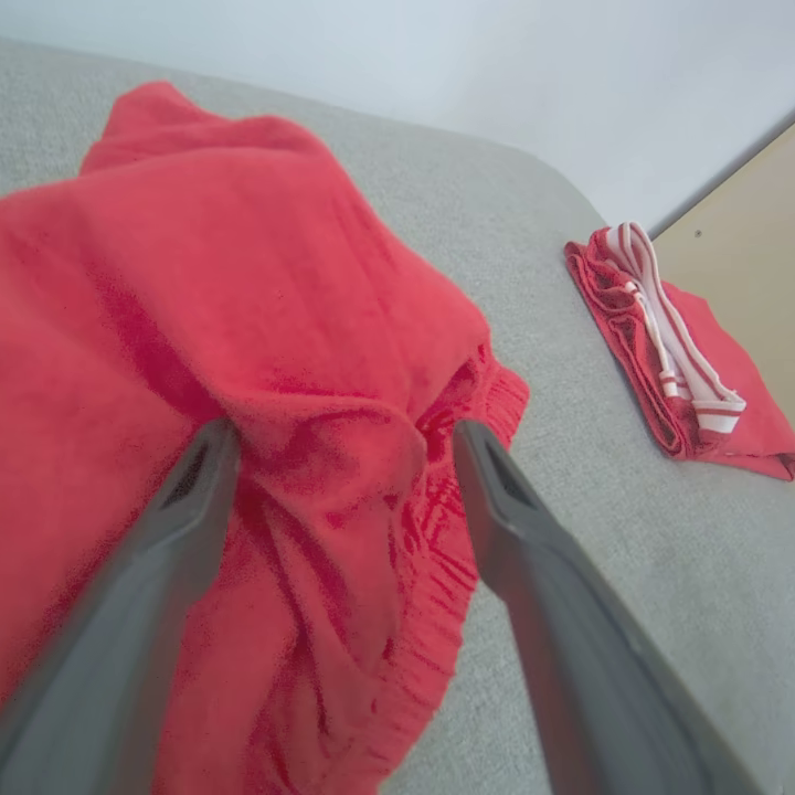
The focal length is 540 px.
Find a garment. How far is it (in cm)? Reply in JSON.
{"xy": [714, 415], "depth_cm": 29.2}
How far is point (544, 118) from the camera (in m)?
0.710
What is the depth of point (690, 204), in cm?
115.3
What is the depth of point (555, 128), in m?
0.737
